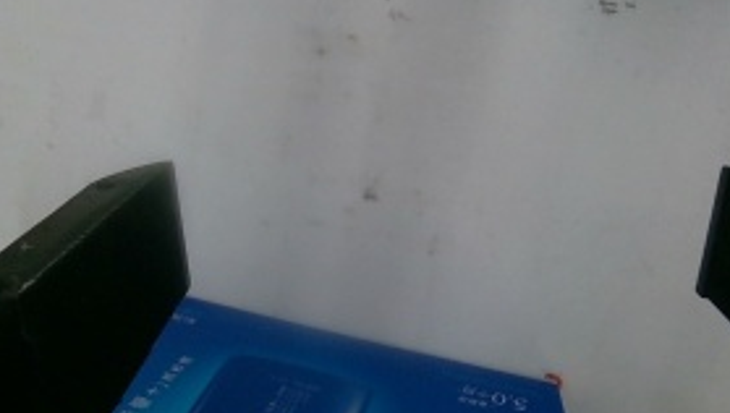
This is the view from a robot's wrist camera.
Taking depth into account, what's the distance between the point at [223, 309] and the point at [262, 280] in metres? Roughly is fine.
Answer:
0.03
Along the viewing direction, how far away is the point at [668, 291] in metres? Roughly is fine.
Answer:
0.27
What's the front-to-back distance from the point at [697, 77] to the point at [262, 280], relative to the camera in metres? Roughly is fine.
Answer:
0.06
